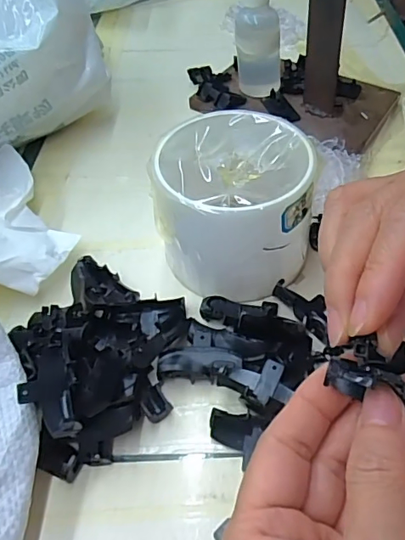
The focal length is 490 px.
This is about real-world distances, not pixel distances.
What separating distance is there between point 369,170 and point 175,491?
0.242 metres

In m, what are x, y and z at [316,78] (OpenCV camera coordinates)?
(0.087, -0.147, 0.355)

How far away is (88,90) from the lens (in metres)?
0.362

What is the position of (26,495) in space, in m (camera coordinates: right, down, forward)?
(-0.066, 0.084, 0.206)

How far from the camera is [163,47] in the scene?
0.479 meters

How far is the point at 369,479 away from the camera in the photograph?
0.496 feet

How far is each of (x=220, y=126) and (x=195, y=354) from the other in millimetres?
125

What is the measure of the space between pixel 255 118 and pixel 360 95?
0.530ft

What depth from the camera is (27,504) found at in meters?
0.205

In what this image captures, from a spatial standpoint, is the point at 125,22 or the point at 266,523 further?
the point at 125,22

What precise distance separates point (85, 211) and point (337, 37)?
0.213 m

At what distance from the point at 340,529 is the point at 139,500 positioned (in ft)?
0.284

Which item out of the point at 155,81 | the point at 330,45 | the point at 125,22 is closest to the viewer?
the point at 330,45

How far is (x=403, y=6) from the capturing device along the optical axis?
0.569m

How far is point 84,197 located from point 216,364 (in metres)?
0.164

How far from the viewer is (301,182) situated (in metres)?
0.235

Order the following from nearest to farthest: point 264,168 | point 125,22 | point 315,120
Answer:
point 264,168, point 315,120, point 125,22

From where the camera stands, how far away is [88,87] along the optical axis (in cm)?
36.1

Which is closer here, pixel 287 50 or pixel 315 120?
pixel 315 120

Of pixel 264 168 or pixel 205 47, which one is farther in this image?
pixel 205 47

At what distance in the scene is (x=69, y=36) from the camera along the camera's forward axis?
322 millimetres

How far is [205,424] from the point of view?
23.9cm

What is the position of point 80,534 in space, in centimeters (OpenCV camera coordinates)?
(-4.8, 10.4, 21.7)
